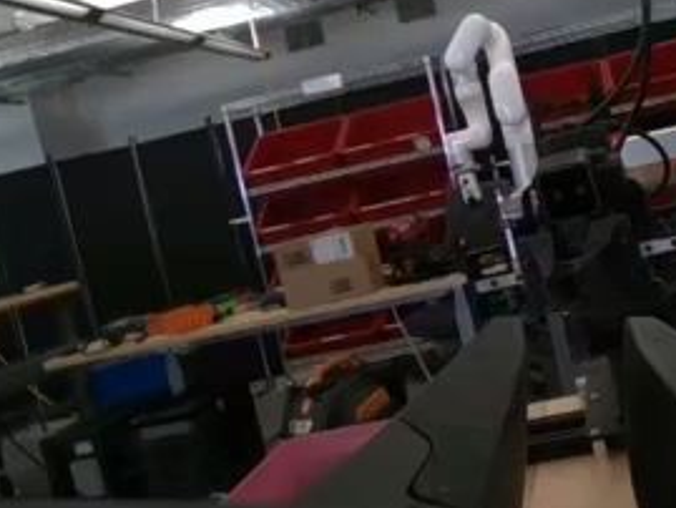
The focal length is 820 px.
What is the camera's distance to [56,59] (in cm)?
512.5

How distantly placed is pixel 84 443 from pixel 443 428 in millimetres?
3402

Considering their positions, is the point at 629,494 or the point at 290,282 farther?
the point at 290,282

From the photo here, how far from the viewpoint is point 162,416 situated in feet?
10.235

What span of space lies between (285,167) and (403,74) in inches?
42.37

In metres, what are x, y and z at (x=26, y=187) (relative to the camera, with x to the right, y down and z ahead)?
(-1.655, -0.371, 4.886)

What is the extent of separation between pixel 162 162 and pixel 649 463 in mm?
4670

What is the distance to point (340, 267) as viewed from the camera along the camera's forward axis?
2.981 meters

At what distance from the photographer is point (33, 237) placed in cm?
484.7

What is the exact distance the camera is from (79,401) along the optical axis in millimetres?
3555

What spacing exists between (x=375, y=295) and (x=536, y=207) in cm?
219.3

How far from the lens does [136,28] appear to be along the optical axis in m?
4.837

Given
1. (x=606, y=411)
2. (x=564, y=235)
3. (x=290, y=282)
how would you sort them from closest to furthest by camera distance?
1. (x=564, y=235)
2. (x=606, y=411)
3. (x=290, y=282)

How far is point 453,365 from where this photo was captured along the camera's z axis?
8.7 cm

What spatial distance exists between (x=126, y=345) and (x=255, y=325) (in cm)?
65.3

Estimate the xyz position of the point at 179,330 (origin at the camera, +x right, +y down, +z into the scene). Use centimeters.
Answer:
(-57.9, 29.0, 331.9)

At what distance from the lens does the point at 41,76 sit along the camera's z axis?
528.5cm

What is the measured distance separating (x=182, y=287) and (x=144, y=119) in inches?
49.16

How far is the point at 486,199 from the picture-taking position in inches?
109.18

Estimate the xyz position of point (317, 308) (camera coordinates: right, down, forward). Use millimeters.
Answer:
(-56, 188, 2936)

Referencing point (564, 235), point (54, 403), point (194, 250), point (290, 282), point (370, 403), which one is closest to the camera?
point (564, 235)

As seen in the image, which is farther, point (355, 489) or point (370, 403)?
point (370, 403)

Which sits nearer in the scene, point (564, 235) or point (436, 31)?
point (564, 235)
